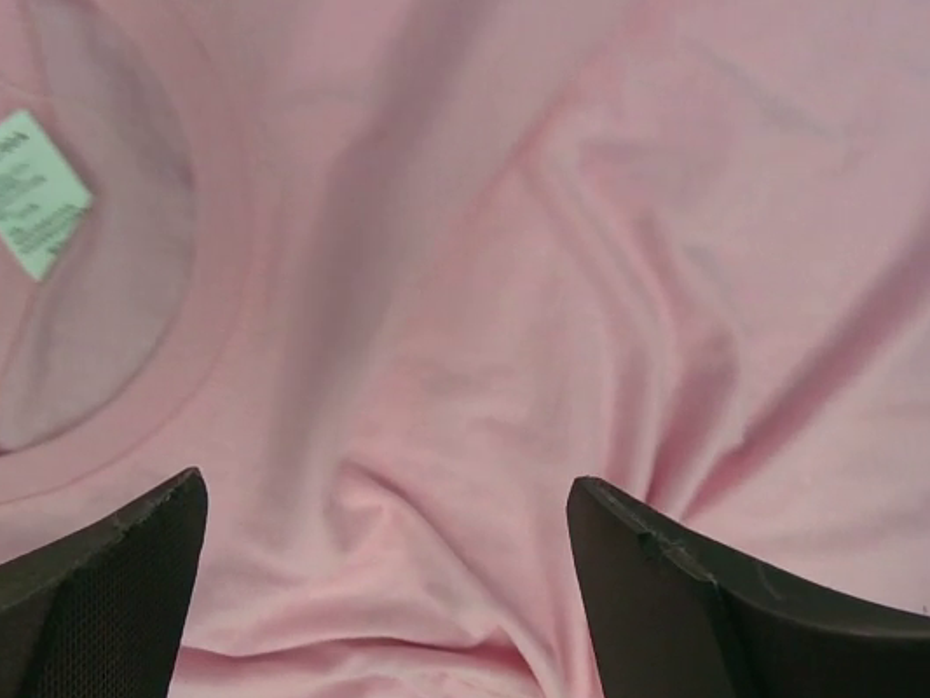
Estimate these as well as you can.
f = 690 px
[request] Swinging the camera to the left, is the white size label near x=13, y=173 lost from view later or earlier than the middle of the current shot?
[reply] Later
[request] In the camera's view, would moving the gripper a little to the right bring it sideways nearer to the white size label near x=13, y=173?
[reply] No
